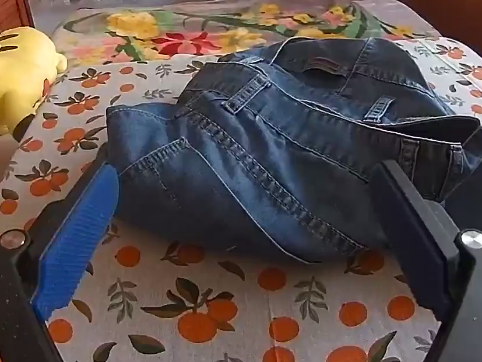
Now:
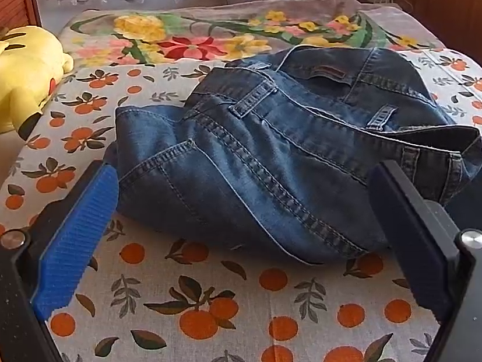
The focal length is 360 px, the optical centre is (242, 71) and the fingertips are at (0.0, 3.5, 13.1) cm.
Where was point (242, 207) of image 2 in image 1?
[238, 206]
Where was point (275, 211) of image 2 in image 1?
[271, 209]
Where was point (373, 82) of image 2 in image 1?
[369, 73]
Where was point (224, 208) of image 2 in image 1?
[218, 208]
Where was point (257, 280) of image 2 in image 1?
[256, 280]
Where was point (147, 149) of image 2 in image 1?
[138, 149]
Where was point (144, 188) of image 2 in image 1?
[136, 190]
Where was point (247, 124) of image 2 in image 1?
[241, 120]
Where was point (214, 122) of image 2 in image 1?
[206, 119]
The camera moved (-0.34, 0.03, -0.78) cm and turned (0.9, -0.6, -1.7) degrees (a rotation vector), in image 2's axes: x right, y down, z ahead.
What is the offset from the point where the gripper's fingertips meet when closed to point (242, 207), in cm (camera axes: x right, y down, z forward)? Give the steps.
Match in image 1: (238, 206)
Lens distortion: small
Without the rotation = (238, 206) rotated by (-0.9, 0.6, 1.7) degrees = (238, 212)
Shift in y = 212 − 207 = 5 px, too small to triangulate
Estimated depth ≈ 22.8 cm
Right of the camera ≈ 0.0 cm
Down from the camera ≈ 9.1 cm
From the fingertips = (right, down, depth) − fingertips = (0.0, 9.1, 22.8) − (0.0, 3.5, 13.1) = (0.0, 5.6, 9.7) cm
Would closing now pinch that exact spot? no
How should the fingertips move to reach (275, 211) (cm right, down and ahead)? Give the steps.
Match in image 1: (271, 209)
Lens distortion: small
Without the rotation = (271, 209) rotated by (-0.9, 0.6, 1.7) degrees = (271, 217)
Shift in y = 217 − 211 = 6 px, too small to triangulate
Estimated depth ≈ 23.9 cm
Right of the camera ≈ 2.3 cm
Down from the camera ≈ 9.8 cm
From the fingertips = (right, down, depth) − fingertips = (2.3, 9.8, 23.9) − (0.0, 3.5, 13.1) = (2.3, 6.3, 10.8) cm
Would closing now pinch that exact spot? no
